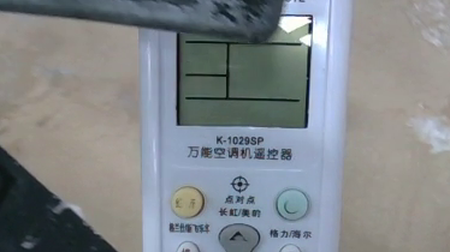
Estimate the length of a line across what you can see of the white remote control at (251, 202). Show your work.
Actual span ~ 4.7 cm
Opposite edges: (143, 197), (340, 207)
Span in the image = sqrt((340 - 143)**2 + (207 - 197)**2) = 197 px
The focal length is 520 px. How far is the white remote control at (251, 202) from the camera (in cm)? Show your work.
Distance = focal length * actual span / span in the image = 520 * 4.7 / 197 = 12.4 cm
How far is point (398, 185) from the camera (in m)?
0.23
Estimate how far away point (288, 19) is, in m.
0.12
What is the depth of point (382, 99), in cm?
23.9
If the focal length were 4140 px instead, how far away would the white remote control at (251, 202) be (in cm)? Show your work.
Distance = focal length * actual span / span in the image = 4140 * 4.7 / 197 = 98.8 cm
